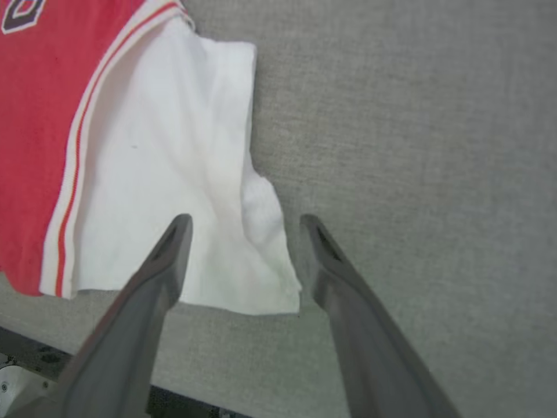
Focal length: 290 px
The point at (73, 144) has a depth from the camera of 5.0 in.
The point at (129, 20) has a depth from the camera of 4.9 in.
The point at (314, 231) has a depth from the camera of 3.8 in.
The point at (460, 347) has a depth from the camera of 5.2 in.
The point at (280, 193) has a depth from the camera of 5.3 in.
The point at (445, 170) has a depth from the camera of 5.3 in.
